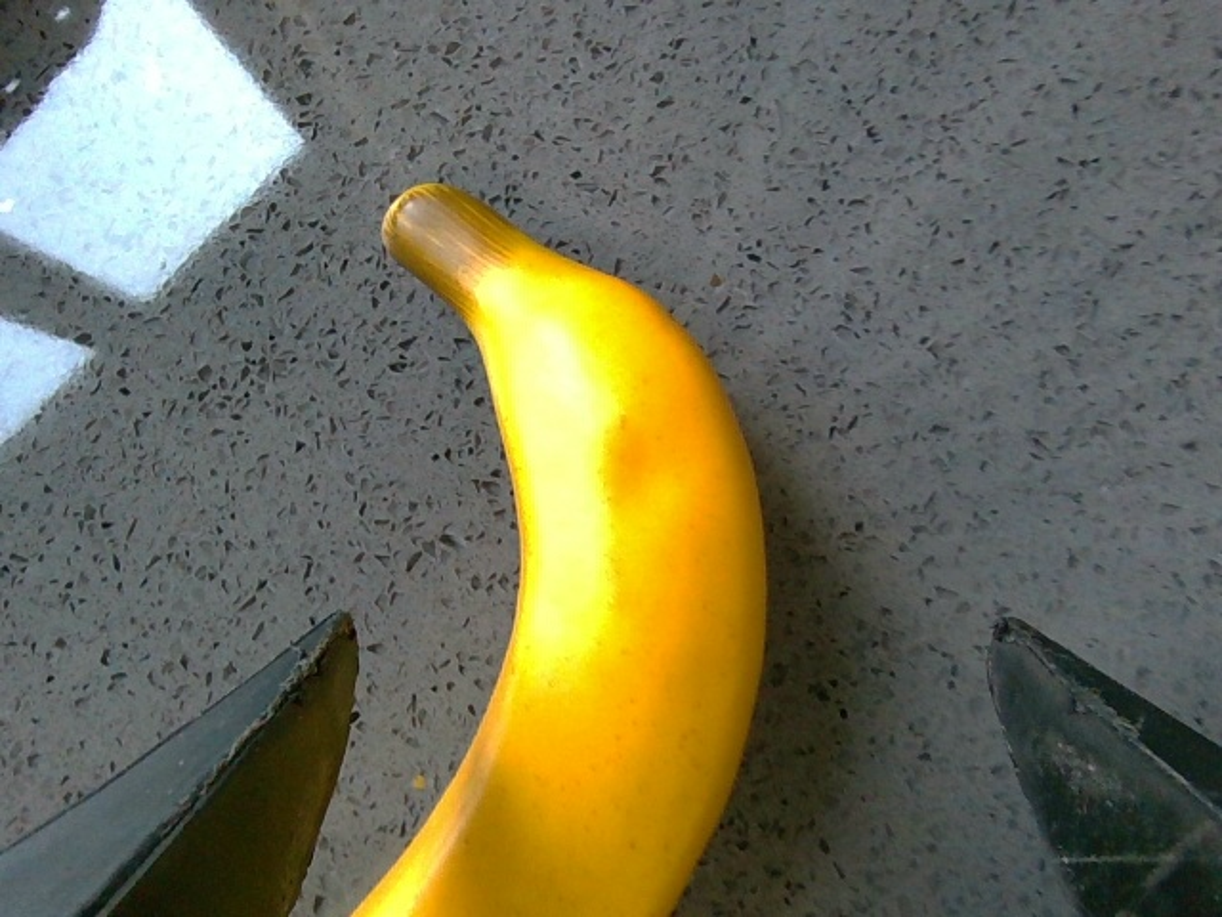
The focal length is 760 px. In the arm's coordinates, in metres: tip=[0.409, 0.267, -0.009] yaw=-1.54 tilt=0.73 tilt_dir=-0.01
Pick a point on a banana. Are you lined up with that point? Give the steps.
Banana: pixel (583, 803)
Going straight down, the gripper lands at: (669, 637)
Offset right in the image: about -0.012 m
Offset up in the image: about -0.022 m
Image right, in the arm's axes = (cos(yaw), sin(yaw)) = (cos(-1.54), sin(-1.54)) = (0.031, -1.000)
Image up, in the arm's axes = (-sin(yaw), cos(yaw)) = (1.000, 0.031)
Move = offset right * image right + offset up * image up = -0.012 * (0.031, -1.000) + (-0.022) * (1.000, 0.031) = (-0.022, 0.011) m
Goal = tip + move = (0.409, 0.267) + (-0.022, 0.011) = (0.387, 0.278) m
Length of the move = sqrt((-0.022)^2 + 0.011^2) = 0.025 m
Lined up (within 0.02 m)? 0.025 >= 0.02, so no
